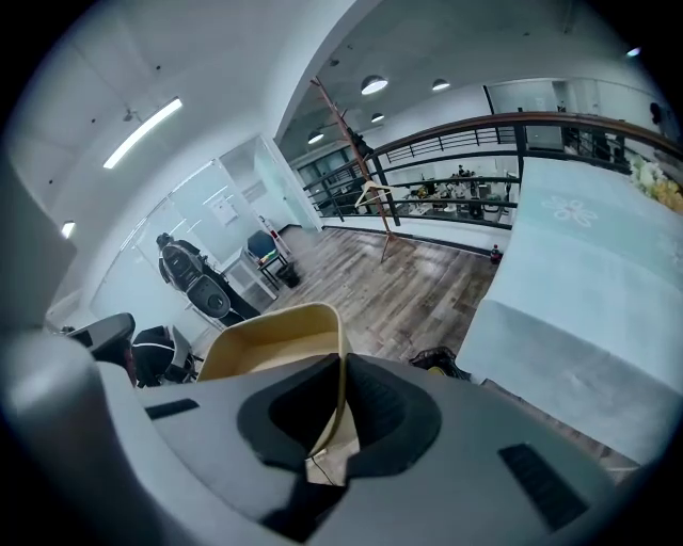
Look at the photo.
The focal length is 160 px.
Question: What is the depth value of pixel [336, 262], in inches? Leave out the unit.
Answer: 80.8

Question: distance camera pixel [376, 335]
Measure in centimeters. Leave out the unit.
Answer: 106.7

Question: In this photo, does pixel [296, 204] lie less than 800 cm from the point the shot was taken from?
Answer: Yep.

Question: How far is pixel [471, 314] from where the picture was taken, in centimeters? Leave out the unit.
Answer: 84.1

